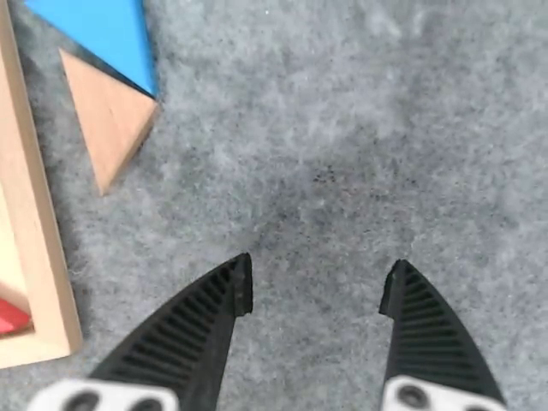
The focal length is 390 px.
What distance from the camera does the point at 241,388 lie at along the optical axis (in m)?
0.140

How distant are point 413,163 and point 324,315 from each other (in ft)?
0.207

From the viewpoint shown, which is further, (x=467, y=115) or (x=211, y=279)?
(x=467, y=115)

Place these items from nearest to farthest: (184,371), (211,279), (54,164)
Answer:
1. (184,371)
2. (211,279)
3. (54,164)

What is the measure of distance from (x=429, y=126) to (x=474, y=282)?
0.060 meters

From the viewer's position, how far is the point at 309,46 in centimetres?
13.2

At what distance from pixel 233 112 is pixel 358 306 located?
0.269 feet

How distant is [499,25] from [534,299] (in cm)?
10.0

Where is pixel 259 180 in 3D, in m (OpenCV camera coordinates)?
(-0.008, -0.009, 0.135)

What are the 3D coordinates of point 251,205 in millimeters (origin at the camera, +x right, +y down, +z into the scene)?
(-11, 0, 135)

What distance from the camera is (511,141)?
0.453 feet

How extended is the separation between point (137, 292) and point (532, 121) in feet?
0.501

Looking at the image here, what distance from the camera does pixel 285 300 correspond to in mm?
139

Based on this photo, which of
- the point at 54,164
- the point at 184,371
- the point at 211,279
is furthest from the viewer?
the point at 54,164

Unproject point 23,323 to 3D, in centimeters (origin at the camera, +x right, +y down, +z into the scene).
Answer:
(-8.6, 3.9, 12.9)

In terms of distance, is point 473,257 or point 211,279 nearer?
point 211,279

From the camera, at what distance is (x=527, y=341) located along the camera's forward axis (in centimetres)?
14.5

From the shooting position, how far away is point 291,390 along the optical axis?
0.462 feet

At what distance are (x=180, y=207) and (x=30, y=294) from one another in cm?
5.5

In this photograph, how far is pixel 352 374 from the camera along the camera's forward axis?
0.142m

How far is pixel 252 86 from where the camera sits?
0.432ft

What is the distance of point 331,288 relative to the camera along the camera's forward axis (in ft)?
0.457
